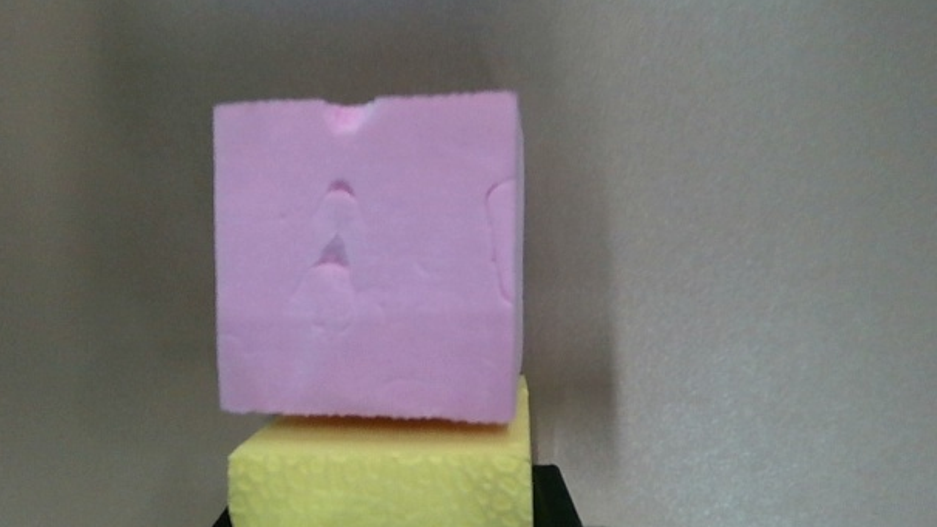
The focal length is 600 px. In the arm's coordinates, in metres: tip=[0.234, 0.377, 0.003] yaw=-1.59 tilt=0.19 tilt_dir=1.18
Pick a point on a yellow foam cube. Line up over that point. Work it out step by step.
Yellow foam cube: at (384, 523)
Spot straight below the gripper: (406, 487)
Gap right in the picture ≈ 0.009 m (measured parallel to the ground, though from here the point appears left of the landing spot)
Gap up in the picture ≈ 0.015 m (measured parallel to the ground, though from here the point appears below the landing spot)
Picture right, in the arm's axes = (cos(yaw), sin(yaw)) = (cos(-1.59), sin(-1.59)) = (-0.019, -1.000)
Picture up, in the arm's axes = (-sin(yaw), cos(yaw)) = (1.000, -0.019)
Move = gap right * picture right + gap up * picture up = 0.009 * (-0.019, -1.000) + 0.015 * (1.000, -0.019) = (0.015, -0.009) m
New position = tip + move = (0.234, 0.377) + (0.015, -0.009) = (0.249, 0.368) m
Length of the move = sqrt(0.015^2 + (-0.009)^2) = 0.017 m
Lined up before the move (within 0.02 m)? 0.017 < 0.02, so yes
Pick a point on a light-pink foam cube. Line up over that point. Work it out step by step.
Light-pink foam cube: at (368, 260)
Spot straight below the gripper: (406, 487)
Gap right in the picture ≈ 0.006 m (measured parallel to the ground, though from here the point appears left of the landing spot)
Gap up in the picture ≈ 0.064 m
Picture right, in the arm's axes = (cos(yaw), sin(yaw)) = (cos(-1.59), sin(-1.59)) = (-0.019, -1.000)
Picture up, in the arm's axes = (-sin(yaw), cos(yaw)) = (1.000, -0.019)
Move = gap right * picture right + gap up * picture up = 0.006 * (-0.019, -1.000) + 0.064 * (1.000, -0.019) = (0.064, -0.007) m
New position = tip + move = (0.234, 0.377) + (0.064, -0.007) = (0.298, 0.370) m
Length of the move = sqrt(0.064^2 + (-0.007)^2) = 0.064 m
Lined up before the move (within 0.02 m)? 0.064 >= 0.02, so no
